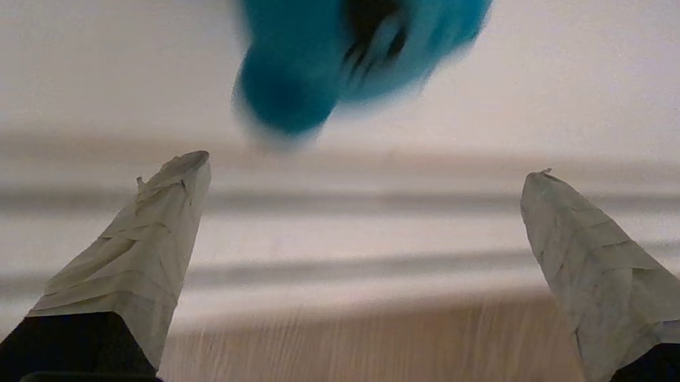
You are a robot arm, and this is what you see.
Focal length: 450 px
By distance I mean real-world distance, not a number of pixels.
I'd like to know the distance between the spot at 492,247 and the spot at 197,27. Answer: 9.7 inches
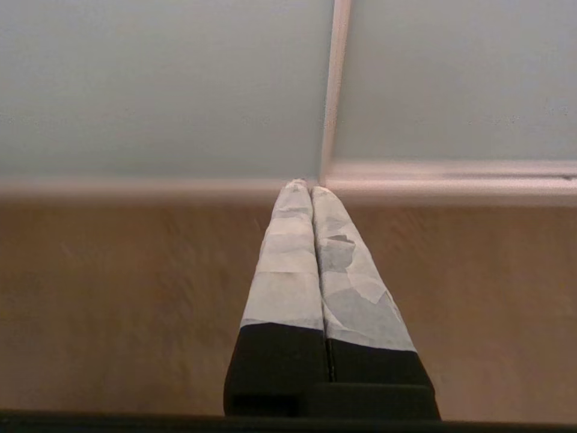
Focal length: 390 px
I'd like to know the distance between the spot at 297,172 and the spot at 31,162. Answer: 20.3 inches
